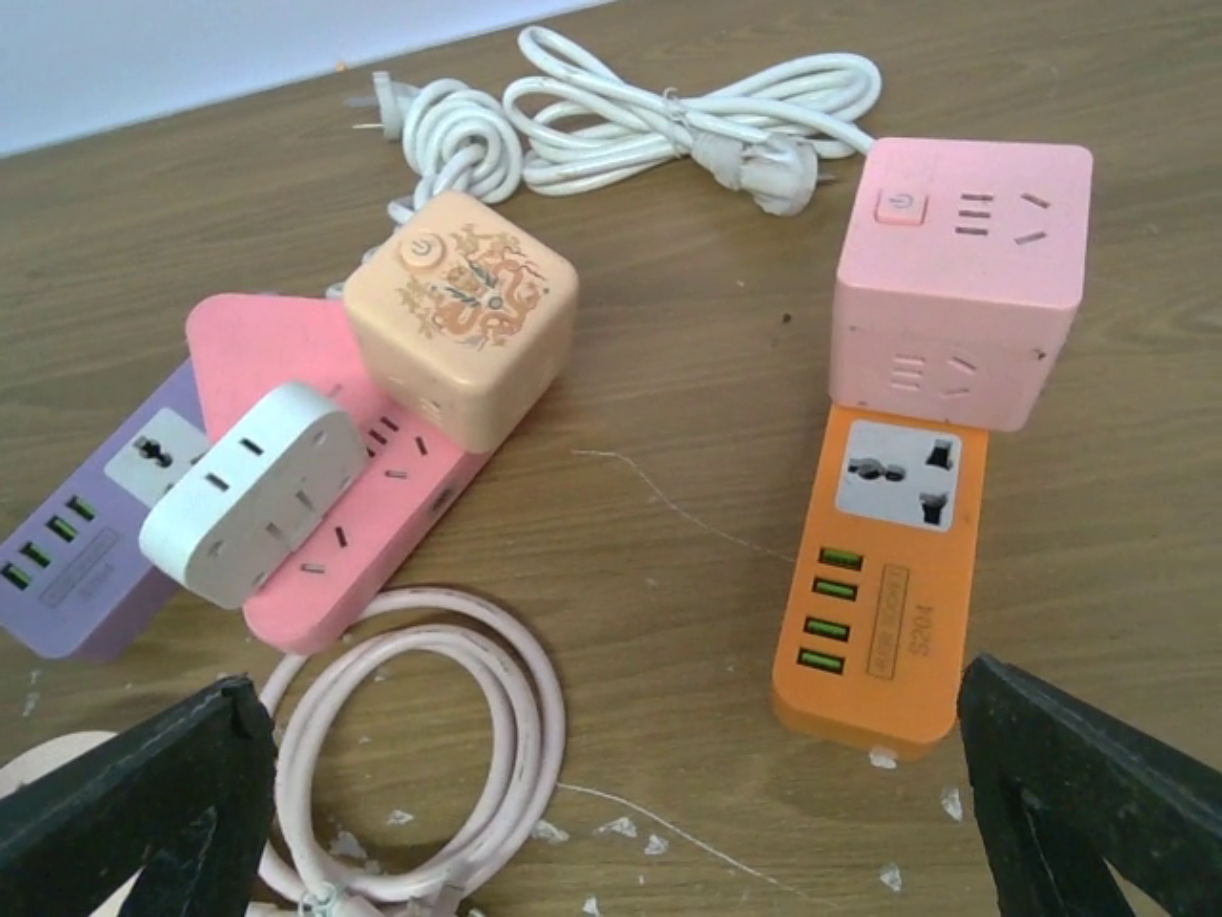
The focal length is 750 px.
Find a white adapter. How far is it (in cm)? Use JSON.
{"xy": [264, 486], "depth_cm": 20.3}
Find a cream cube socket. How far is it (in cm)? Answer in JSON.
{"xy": [461, 310], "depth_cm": 22.2}
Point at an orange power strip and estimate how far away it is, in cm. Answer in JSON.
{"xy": [867, 667], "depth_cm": 20.5}
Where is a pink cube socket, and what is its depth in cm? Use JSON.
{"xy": [961, 277], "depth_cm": 19.0}
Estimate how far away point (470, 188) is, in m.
0.350
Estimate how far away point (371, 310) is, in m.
0.220
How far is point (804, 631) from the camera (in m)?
0.214
